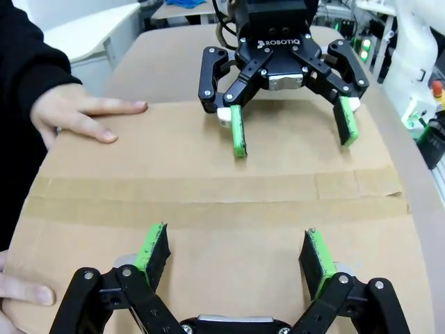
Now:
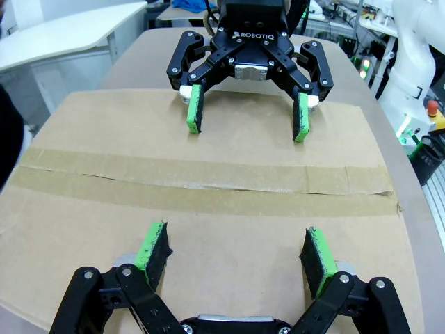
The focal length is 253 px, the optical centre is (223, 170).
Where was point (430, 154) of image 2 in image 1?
[437, 137]
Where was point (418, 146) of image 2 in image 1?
[426, 129]
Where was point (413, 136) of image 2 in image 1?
[420, 118]
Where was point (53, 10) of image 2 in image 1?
[47, 21]
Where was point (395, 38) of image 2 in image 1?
[394, 17]
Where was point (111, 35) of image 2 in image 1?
[107, 40]
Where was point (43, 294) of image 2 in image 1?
hidden
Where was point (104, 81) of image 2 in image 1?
[106, 91]
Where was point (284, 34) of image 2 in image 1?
moved
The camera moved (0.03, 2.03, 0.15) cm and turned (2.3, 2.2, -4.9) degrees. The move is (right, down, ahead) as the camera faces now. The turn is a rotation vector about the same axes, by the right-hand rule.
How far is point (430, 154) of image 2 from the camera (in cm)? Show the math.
Same point in image 1: (437, 137)
Lens distortion: too large to triangulate
Estimated depth ~ 43.6 cm
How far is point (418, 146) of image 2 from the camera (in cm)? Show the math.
Same point in image 1: (426, 129)
Lens distortion: too large to triangulate
Estimated depth ~ 46.4 cm
